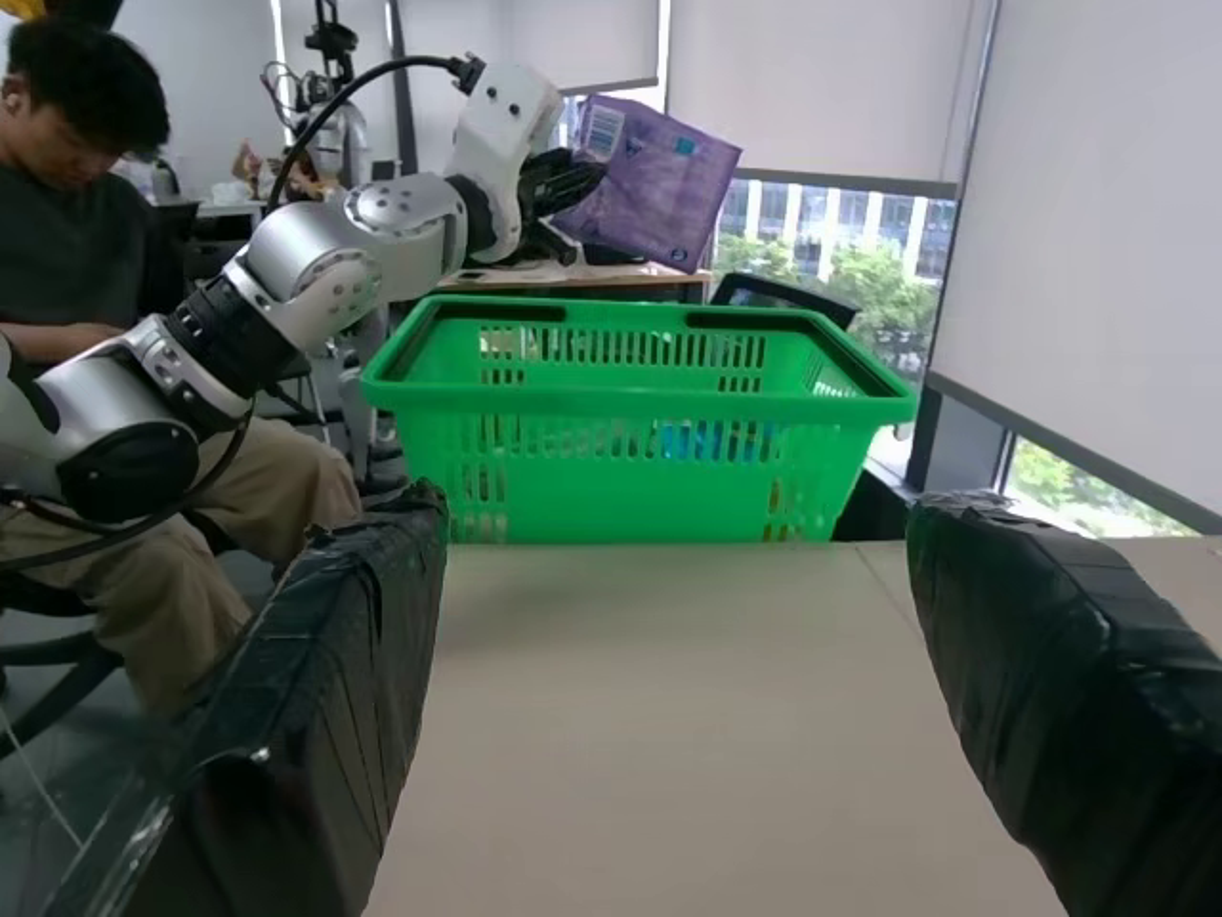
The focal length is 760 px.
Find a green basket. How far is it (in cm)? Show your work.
Location: (524, 453)
Edges: (398, 419), (909, 419)
Apparent size = 909 - 398 = 511 px
Physical size ≈ 36.0 cm
Distance from the camera = focal length × physical size / apparent size = 760 × 36.0 / 511 = 53.5 cm
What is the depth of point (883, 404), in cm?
53.9
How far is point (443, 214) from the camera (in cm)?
38.9
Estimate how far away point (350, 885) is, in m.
0.06
